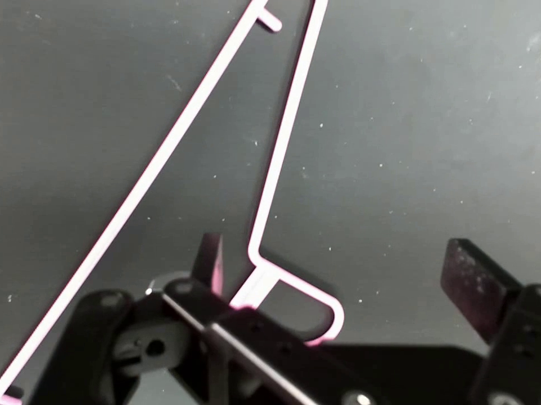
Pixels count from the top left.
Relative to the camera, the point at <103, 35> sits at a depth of 22.4 centimeters.
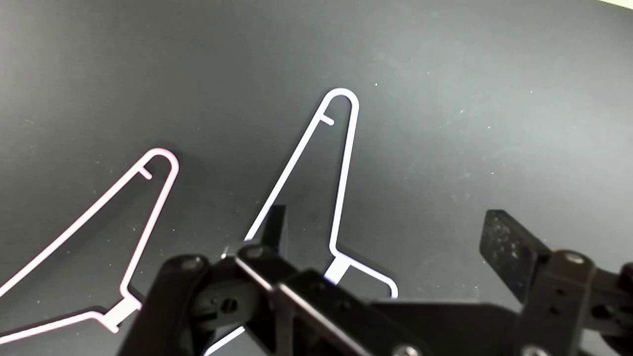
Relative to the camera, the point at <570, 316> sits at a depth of 8.3 centimeters.
